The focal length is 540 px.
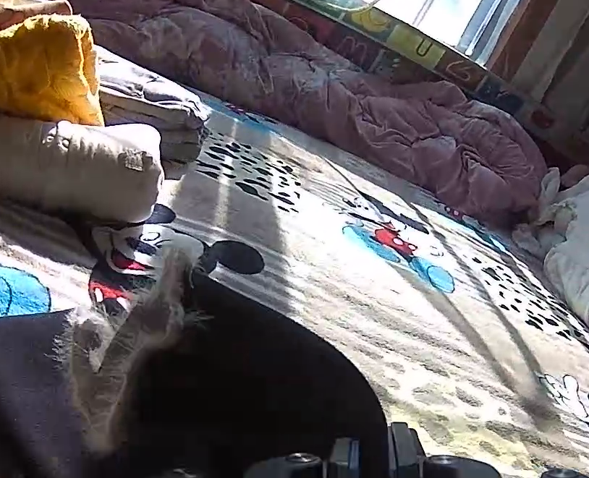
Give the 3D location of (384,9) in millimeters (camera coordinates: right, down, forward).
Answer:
(264, -744, 1604)

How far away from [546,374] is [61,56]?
637 mm

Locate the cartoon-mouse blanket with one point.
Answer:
[371, 249]

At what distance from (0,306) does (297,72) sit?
1249 millimetres

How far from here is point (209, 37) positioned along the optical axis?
53.27 inches

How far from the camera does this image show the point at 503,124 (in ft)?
4.987

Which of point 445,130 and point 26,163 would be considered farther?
point 445,130

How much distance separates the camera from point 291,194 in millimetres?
797

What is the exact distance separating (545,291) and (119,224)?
0.863 m

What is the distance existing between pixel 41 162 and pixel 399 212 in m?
0.724

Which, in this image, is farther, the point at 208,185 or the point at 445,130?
the point at 445,130

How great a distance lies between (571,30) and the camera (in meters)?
1.578

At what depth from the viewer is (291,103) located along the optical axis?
4.520ft

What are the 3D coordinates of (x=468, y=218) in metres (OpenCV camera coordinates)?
(0.440, -0.059, 1.327)

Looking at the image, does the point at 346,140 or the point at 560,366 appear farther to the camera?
the point at 346,140

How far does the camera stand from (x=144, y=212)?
463 mm

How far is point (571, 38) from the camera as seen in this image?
62.32 inches

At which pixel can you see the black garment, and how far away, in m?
(31, 380), 0.233 m

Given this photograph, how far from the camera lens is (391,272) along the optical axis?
67.5 cm
